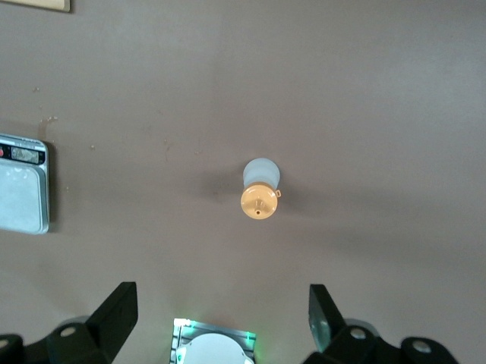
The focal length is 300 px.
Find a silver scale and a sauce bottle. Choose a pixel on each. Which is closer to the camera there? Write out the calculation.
Silver scale: pixel (20, 183), depth: about 57.6 cm
Sauce bottle: pixel (260, 189), depth: about 41.7 cm
Comparison: 41.7 < 57.6
Closer: sauce bottle
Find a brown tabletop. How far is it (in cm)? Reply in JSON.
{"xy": [365, 98], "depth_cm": 52.0}
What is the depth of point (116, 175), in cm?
59.7
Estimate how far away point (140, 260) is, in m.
0.649
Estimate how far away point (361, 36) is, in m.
0.493
